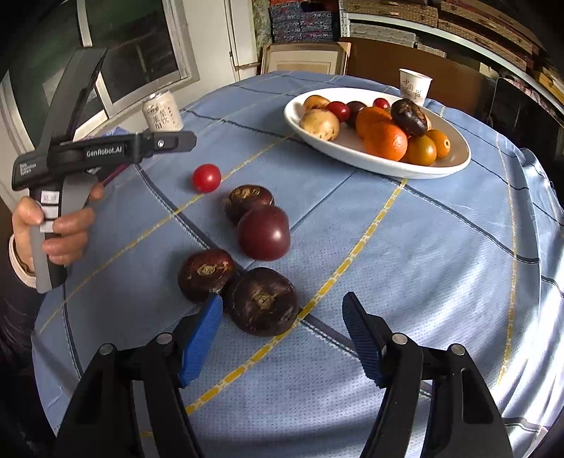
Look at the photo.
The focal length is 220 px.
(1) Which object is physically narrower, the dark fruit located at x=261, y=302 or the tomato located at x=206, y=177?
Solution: the tomato
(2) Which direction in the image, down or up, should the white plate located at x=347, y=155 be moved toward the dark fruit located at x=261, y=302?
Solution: down
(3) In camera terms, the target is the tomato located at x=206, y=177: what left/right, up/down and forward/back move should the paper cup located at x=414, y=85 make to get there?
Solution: left 336 millimeters, then down 249 millimeters, then back 93 millimeters
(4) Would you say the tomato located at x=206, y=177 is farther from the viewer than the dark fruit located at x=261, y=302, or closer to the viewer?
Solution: farther
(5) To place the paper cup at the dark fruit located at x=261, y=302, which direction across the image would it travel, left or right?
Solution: left
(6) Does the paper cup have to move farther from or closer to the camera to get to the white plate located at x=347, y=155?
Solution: closer
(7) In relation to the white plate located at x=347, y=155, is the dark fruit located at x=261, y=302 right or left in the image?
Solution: left
